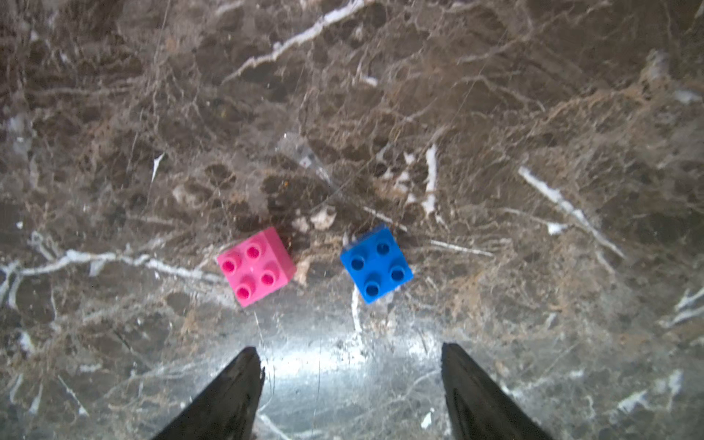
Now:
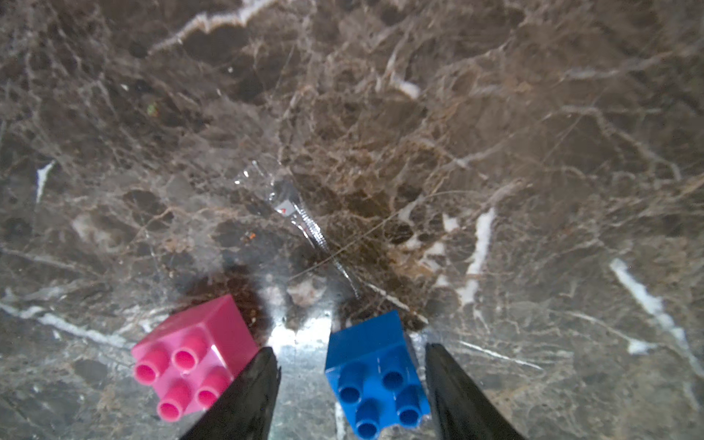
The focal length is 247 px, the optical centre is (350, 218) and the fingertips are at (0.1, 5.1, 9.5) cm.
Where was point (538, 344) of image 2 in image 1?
[485, 236]
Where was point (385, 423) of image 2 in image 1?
[384, 287]
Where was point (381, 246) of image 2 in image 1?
[368, 179]
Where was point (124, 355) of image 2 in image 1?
[202, 284]
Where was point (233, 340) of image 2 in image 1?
[279, 250]
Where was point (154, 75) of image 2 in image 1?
[225, 94]
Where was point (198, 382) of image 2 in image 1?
[261, 269]
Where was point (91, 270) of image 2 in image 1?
[182, 222]
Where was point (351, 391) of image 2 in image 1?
[358, 261]
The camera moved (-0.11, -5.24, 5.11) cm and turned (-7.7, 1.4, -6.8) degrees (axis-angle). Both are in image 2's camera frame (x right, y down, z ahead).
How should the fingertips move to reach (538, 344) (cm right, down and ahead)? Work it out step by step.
Match in image 1: (485, 236)
Lens distortion: small
With the camera's turn undone = (485, 236) rotated by (7.7, -1.4, 6.8) degrees = (476, 218)
Shift in y = 218 - 344 = -126 px
Pixels from centre = 218 - 218 = 0 px
Depth = (focal length · move down - pixels from centre · move ahead) / shift = (247 · (-5.24) - 0 · 5.11) / (-126) = (-1294.28 - 0) / (-126) = -1294.28 / (-126) = 10.3 cm
Right of the camera ≈ 7.9 cm
Down from the camera ≈ 4.9 cm
Offset = (right, down, depth) - fingertips = (7.9, 4.9, 10.3) - (0.1, 5.1, 9.5) = (7.8, -0.2, 0.8) cm
Between the fingers? no
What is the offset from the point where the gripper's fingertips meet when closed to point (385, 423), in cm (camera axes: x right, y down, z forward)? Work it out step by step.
Match in image 1: (384, 287)
Lens distortion: small
With the camera's turn undone = (384, 287) rotated by (7.7, -1.4, 6.8) degrees = (371, 255)
Shift in y = 255 - 423 = -168 px
Pixels from centre = 255 - 218 = 37 px
Depth = (focal length · move down - pixels from centre · move ahead) / shift = (247 · (-5.24) - 37 · 5.11) / (-168) = (-1294.28 - 189.07) / (-168) = -1483.35 / (-168) = 8.8 cm
Right of the camera ≈ 1.2 cm
Down from the camera ≈ 6.8 cm
Offset = (right, down, depth) - fingertips = (1.2, 6.8, 8.8) - (0.1, 5.1, 9.5) = (1.1, 1.7, -0.7) cm
Between the fingers? maybe
